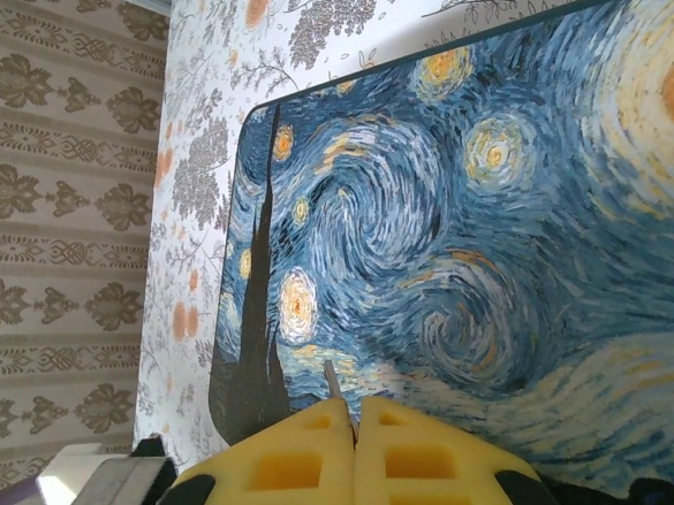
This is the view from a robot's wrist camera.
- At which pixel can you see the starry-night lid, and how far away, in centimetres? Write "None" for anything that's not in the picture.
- column 494, row 204, 8.5 centimeters
